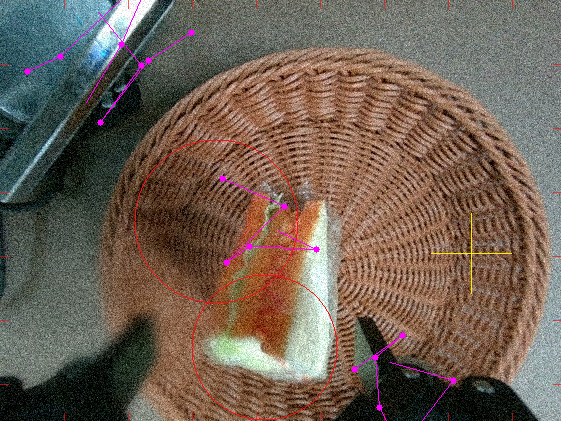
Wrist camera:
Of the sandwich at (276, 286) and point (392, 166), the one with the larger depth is point (392, 166).
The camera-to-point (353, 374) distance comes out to 0.278 meters.
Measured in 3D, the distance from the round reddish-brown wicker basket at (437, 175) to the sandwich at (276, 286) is 0.159 meters.
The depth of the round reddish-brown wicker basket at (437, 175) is 0.251 meters.
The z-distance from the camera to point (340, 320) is 0.265 meters.
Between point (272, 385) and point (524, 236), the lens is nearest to point (524, 236).
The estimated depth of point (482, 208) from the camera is 0.234 meters.
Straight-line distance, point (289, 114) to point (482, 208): 0.149 meters.
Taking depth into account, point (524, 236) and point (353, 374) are 0.164 meters apart.
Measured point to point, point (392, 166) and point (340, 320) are 0.124 meters apart.
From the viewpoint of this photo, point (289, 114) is 0.241 meters away.
